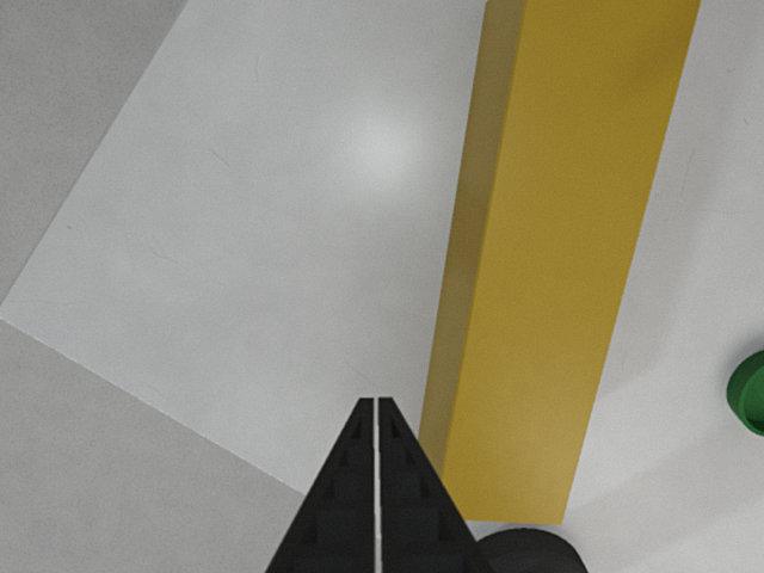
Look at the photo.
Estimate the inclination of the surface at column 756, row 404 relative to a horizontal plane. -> around 0 degrees
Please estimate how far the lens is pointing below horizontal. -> around 72 degrees
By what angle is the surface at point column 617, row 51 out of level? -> around 0 degrees
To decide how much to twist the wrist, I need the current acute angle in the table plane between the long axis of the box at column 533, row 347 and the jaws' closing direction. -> around 83 degrees
